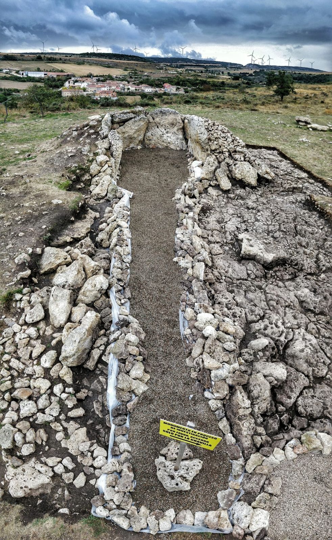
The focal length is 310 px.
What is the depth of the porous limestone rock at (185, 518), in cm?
507.8
